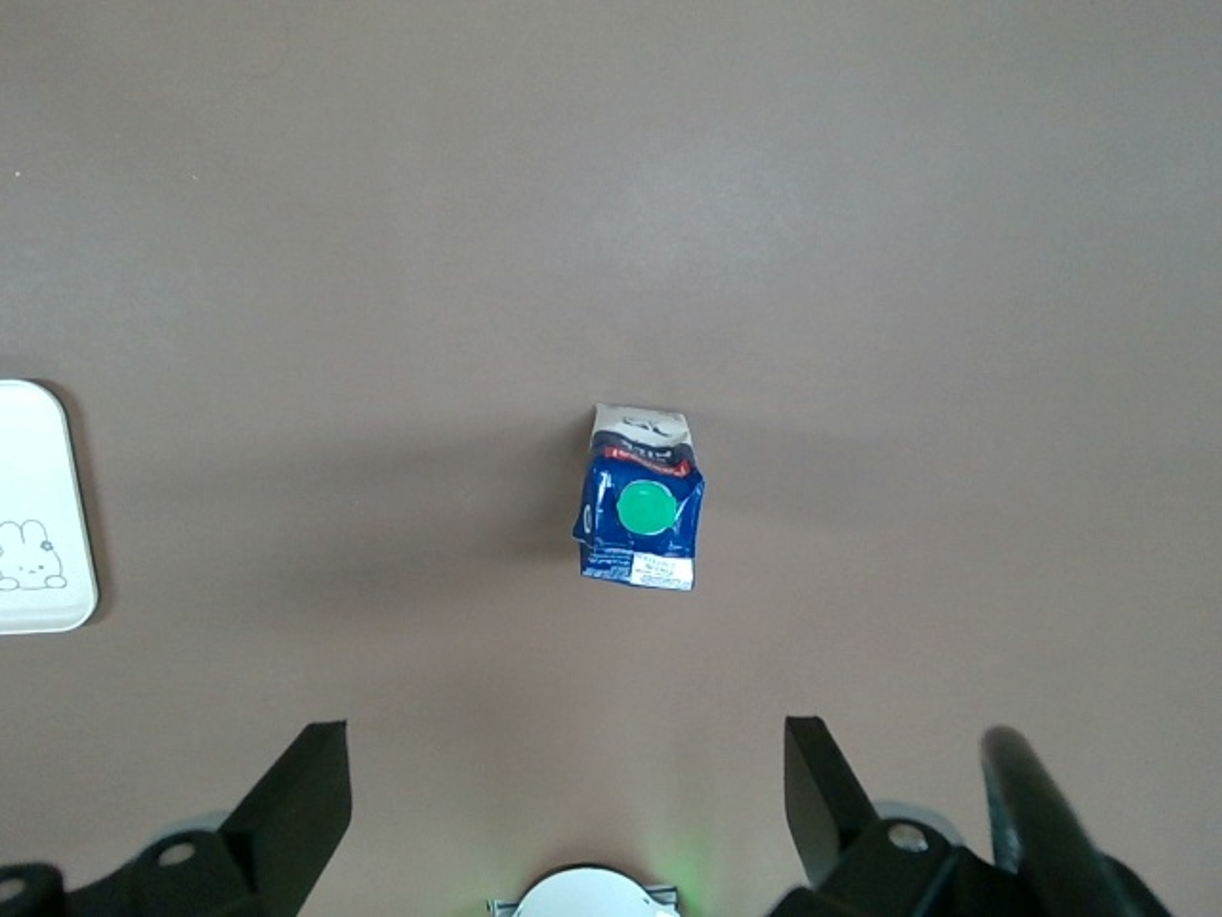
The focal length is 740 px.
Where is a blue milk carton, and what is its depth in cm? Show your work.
Pixel: (644, 505)
Edges: (585, 491), (699, 503)
Span in pixels = sqrt((699 - 585)^2 + (503 - 491)^2) = 115 px
Real span: about 7.0 cm
Depth = focal length * real span / span in pixels = 740 * 7.0 / 115 = 45.0 cm
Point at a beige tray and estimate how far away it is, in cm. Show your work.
Pixel: (39, 505)
Edges: (49, 392), (49, 633)
Span in pixels = 633 - 392 = 241 px
Real span: about 21.5 cm
Depth = focal length * real span / span in pixels = 740 * 21.5 / 241 = 66.0 cm
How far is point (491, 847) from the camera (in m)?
0.715
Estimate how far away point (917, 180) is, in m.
0.600
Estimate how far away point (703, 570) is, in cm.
66.3
